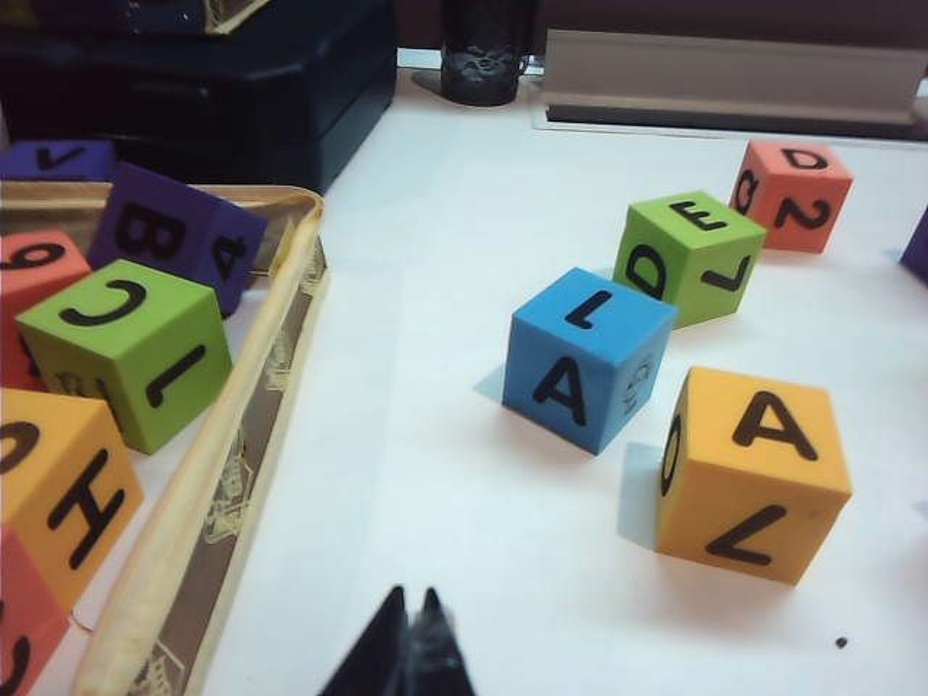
[request] How far do the fingertips need to slide left or right to match up with the blue block near 587,358 in centimetres?
[reply] right: 5.1 cm
[request] How far must the fingertips go to be at the shallow tray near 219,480 in centimetres?
[reply] ~12.8 cm
[request] Measured only along the gripper's pointing direction, how far away from the fingertips is the blue block near 587,358 in centimetres?
[reply] ~15.6 cm
[request] How far is the yellow block near 747,470 in front of your fingers, counting only the gripper's forward direction in centimetres?
[reply] ~10.0 cm
